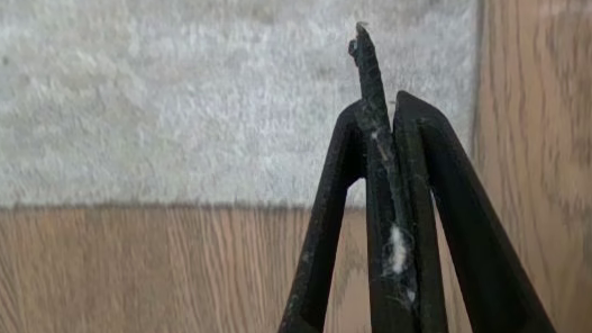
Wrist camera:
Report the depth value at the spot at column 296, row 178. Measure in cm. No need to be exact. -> Looks like 52 centimeters.
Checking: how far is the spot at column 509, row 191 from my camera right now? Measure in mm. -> 536 millimeters, roughly.
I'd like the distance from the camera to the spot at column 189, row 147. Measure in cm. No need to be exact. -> It's about 53 centimeters away.
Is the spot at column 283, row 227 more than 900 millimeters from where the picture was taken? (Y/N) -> N
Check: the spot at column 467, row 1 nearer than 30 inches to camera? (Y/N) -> Y
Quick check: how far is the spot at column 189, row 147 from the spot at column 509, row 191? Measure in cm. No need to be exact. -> Somewhere around 24 centimeters.
